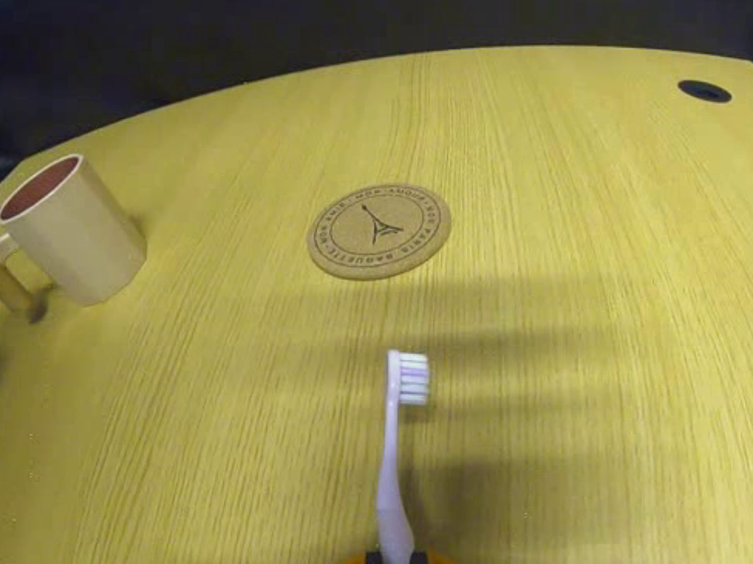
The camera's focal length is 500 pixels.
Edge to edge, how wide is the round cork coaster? 9.2cm
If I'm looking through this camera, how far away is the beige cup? 26.8cm
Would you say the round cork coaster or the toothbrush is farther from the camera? the round cork coaster
